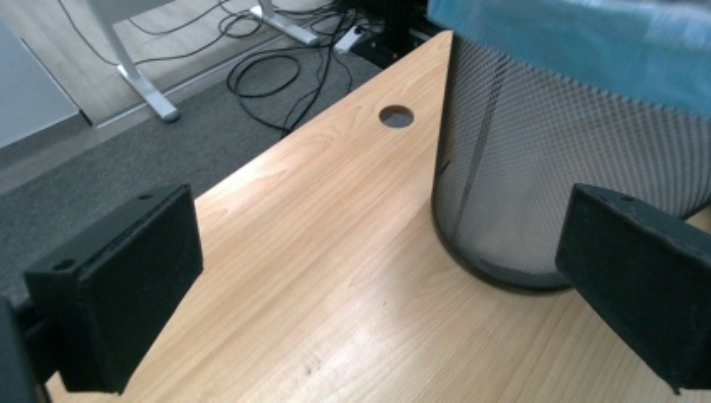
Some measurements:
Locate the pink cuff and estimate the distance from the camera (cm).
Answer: can't see any pink cuff
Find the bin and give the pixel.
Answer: (520,168)
